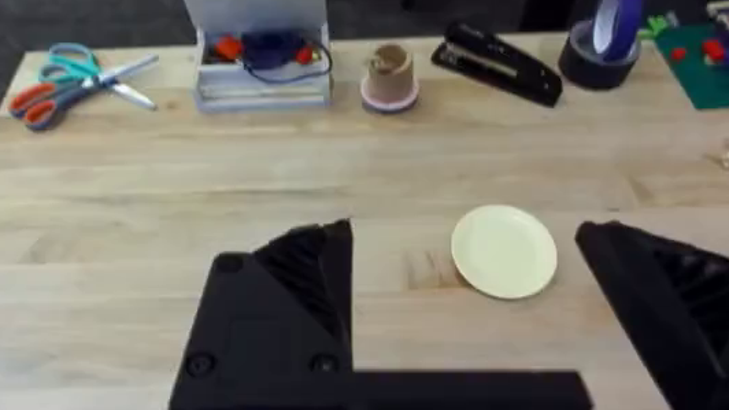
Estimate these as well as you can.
the cream plate @ x=506, y=252 depth estimate - 56.2 centimetres
depth margin pixel x=293, y=155 over pixel x=565, y=346 - 12.9 centimetres
pixel x=663, y=80 vs pixel x=87, y=30 closest - Pixel x=663, y=80
distance camera to pixel x=632, y=161 - 63.0 centimetres
pixel x=447, y=225 camera depth - 58.6 centimetres
distance from camera to pixel x=193, y=143 - 65.3 centimetres
